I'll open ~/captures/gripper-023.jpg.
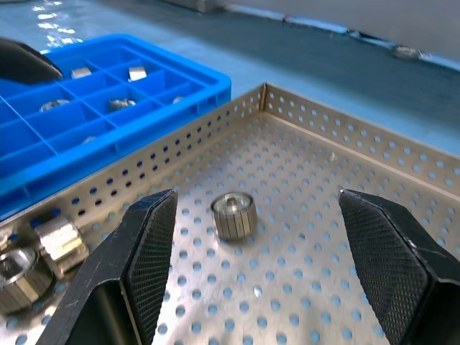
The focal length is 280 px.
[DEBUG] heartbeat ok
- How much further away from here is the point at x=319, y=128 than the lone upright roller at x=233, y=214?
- 111 millimeters
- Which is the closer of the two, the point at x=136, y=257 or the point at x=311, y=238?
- the point at x=136, y=257
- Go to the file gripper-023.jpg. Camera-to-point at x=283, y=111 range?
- 344 millimeters
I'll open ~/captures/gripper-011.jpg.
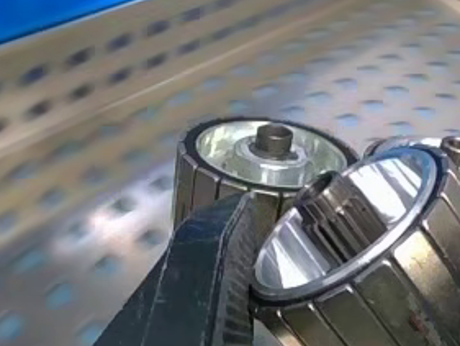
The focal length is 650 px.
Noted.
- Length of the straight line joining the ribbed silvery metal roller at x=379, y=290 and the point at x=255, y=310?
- 18 millimeters
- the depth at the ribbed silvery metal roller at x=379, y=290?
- 77 millimeters
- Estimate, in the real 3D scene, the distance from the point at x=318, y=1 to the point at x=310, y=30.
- 14 millimeters
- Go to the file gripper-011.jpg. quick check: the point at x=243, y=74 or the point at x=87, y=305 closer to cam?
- the point at x=87, y=305
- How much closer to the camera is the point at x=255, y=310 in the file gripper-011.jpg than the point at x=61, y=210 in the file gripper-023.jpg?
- 121 millimeters
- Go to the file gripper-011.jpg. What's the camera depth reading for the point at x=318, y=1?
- 265 millimeters
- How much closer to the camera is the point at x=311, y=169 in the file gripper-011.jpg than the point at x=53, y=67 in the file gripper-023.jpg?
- 78 millimeters
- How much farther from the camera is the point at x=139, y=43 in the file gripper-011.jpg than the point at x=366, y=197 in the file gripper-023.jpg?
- 123 millimeters
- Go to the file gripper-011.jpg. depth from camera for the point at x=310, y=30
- 262 millimeters
